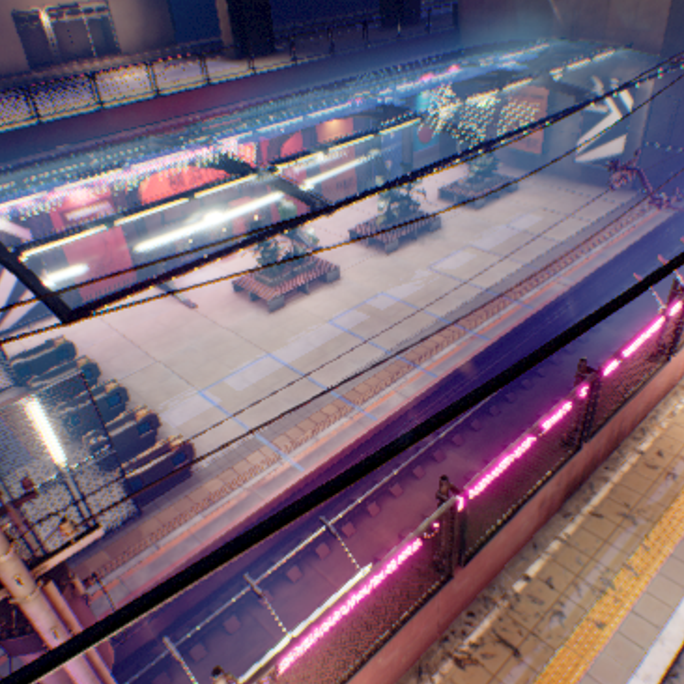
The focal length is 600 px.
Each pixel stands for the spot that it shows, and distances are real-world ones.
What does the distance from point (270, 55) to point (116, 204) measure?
726 inches

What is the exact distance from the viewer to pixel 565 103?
111ft

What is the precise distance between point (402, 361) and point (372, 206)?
15.0 m

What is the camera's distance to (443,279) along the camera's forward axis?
2629 cm

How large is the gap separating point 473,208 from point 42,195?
2203 cm

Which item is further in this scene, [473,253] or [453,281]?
[473,253]

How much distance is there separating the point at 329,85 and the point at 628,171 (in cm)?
1790

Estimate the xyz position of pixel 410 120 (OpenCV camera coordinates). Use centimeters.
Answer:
(244, -763, 2155)

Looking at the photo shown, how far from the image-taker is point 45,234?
81.3 feet

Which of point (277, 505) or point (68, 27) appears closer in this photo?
point (277, 505)

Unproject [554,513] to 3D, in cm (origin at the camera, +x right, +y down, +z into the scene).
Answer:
(285, 231, 772)

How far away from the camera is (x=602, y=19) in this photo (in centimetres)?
3087

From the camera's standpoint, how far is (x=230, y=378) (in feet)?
69.9

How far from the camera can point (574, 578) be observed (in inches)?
273

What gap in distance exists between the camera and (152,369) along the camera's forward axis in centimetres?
2218

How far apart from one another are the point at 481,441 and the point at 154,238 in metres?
17.6

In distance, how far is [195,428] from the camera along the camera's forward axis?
19.1m

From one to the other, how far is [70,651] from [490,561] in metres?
6.29

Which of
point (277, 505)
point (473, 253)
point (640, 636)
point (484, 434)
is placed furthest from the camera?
point (473, 253)

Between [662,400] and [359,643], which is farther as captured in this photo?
[662,400]

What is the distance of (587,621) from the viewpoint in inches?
254

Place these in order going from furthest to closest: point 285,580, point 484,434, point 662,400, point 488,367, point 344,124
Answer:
point 344,124 > point 488,367 > point 484,434 > point 285,580 > point 662,400

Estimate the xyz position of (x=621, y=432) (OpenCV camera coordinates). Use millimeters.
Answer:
(4119, 1356, 8549)
